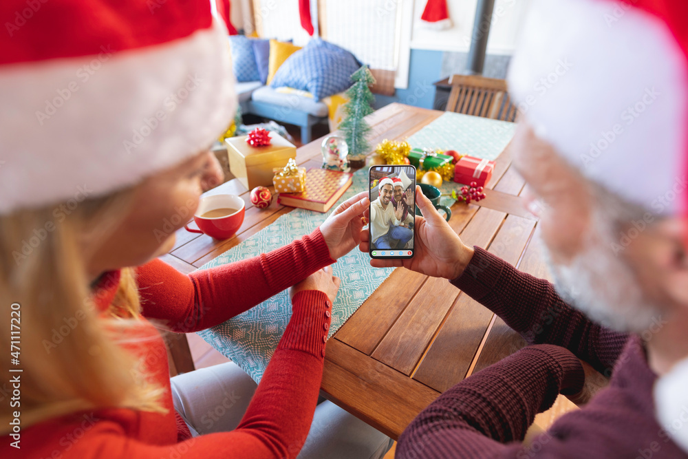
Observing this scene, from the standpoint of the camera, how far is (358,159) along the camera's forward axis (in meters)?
1.26

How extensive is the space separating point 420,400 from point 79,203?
0.50 m

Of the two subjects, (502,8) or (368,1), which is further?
(368,1)

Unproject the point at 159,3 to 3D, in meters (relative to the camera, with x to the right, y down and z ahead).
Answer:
(-0.17, -0.20, 0.32)

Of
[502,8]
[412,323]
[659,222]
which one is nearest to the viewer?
[659,222]

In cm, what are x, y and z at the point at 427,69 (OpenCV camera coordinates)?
(81, -154, 345)

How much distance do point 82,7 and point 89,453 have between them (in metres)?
0.43

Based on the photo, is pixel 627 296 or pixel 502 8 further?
pixel 502 8

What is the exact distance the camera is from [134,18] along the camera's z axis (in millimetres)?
314

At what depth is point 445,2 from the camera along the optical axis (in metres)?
3.05

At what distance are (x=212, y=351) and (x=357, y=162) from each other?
3.25ft

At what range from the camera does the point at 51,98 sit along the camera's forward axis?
0.28 m

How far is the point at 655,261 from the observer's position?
29cm

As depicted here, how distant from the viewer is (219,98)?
371 millimetres

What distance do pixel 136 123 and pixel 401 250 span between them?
0.56 meters

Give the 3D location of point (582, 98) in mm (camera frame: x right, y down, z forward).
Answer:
(184, -102, 277)

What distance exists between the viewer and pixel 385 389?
1.82 feet

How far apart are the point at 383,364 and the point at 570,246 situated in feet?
1.15

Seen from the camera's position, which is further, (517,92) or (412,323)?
(412,323)

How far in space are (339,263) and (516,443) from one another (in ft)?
1.62

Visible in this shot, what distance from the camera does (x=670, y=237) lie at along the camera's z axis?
0.27 meters

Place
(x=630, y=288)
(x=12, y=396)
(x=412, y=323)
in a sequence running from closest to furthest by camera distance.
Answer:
(x=630, y=288) < (x=12, y=396) < (x=412, y=323)

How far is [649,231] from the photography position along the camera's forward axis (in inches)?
10.9
